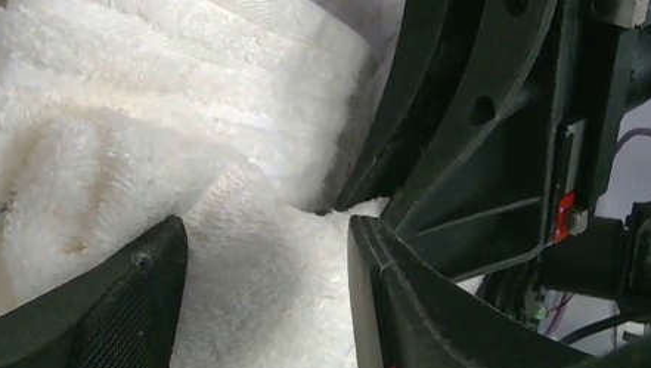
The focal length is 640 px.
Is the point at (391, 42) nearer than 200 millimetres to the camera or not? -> no
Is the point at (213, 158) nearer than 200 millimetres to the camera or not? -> yes
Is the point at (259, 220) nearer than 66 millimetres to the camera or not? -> no
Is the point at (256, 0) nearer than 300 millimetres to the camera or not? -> yes
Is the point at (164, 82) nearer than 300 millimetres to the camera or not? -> yes
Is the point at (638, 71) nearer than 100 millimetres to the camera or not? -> no
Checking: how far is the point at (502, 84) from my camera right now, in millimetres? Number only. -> 190
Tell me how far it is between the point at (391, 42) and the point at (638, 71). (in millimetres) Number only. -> 108
